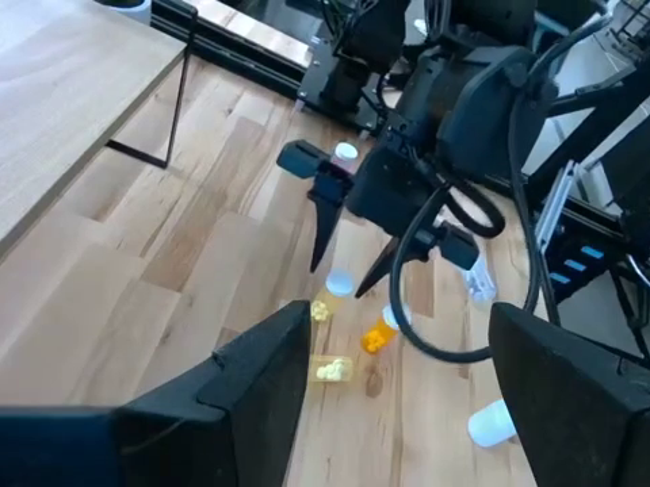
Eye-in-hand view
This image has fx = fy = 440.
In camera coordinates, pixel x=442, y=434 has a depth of 42.3 centimetres.
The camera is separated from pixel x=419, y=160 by 31.0 centimetres.
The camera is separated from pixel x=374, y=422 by 40.6 centimetres.
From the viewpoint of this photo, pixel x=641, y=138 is 269.6 centimetres away.
